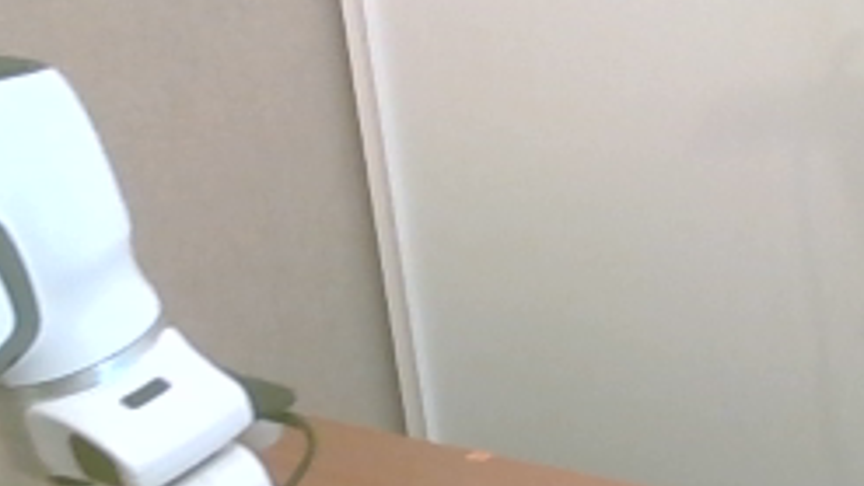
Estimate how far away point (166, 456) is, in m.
0.567
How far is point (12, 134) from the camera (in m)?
0.553
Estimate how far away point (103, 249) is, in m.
0.585
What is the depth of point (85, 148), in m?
0.579
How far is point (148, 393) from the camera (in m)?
0.589
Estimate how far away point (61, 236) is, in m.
0.569
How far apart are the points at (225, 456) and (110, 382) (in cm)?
5.9
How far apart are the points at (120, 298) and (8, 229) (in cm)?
6.8
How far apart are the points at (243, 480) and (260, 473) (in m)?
0.009
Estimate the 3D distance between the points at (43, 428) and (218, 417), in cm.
7.6
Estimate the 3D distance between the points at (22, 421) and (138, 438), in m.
0.063
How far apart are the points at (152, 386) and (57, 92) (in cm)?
13.0
